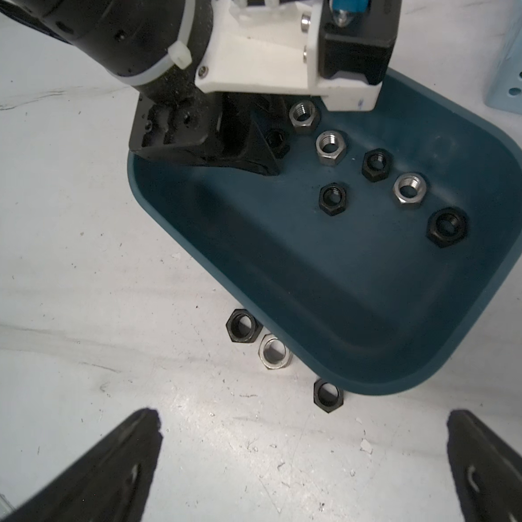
**If you walked around to the far side and faced the camera, would the black nut seen at (449,221) be on your right or left relative to the silver nut seen at (330,143)?**
Left.

**If the image were rotated 180 degrees, which side of the silver nut seen at (330,143) would the black nut seen at (449,221) be on, left or right?**
Left.

